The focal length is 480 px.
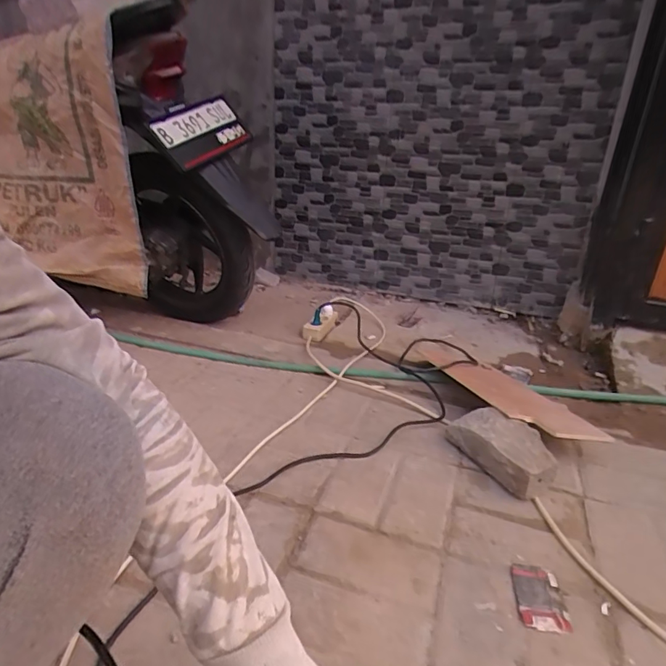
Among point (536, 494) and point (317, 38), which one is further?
point (317, 38)

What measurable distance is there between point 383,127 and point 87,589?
1.618m

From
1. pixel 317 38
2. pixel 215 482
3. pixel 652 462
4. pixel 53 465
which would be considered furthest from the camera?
pixel 317 38

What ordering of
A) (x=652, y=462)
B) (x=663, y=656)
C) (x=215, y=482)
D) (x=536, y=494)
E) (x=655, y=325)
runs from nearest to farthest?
(x=215, y=482), (x=663, y=656), (x=536, y=494), (x=652, y=462), (x=655, y=325)

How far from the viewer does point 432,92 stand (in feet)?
5.018

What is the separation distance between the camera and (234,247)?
49.99 inches

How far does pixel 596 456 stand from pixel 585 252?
2.483 feet

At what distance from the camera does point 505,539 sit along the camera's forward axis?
0.745 metres

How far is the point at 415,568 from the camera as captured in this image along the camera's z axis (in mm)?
696

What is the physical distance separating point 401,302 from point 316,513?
45.00 inches

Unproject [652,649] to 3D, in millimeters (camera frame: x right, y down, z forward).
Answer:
(403, 400, 603)

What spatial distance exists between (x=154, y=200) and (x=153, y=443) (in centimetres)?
135.1

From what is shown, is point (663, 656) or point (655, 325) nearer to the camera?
point (663, 656)

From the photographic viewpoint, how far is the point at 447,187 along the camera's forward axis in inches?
63.62

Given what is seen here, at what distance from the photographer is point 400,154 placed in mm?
1645

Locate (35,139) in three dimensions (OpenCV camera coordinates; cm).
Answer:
(-67.0, -43.7, 107.3)

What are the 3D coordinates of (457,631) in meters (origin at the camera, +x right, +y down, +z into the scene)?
(0.159, 0.379, 0.605)

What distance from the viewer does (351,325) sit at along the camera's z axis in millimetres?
1597

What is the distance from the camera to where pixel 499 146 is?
1513 mm

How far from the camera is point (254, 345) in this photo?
1364 millimetres

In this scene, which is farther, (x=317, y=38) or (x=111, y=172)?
(x=317, y=38)

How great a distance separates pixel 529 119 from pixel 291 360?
1.011m

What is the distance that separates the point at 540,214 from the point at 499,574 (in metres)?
1.209
